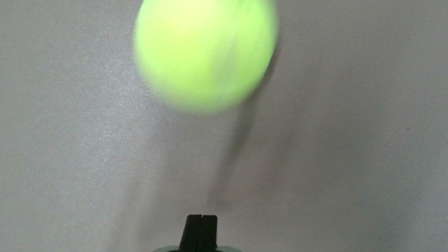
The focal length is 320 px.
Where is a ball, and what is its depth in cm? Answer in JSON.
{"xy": [207, 31], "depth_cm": 15.6}
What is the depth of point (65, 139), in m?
0.184
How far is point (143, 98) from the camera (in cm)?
18.3
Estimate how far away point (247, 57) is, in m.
0.167
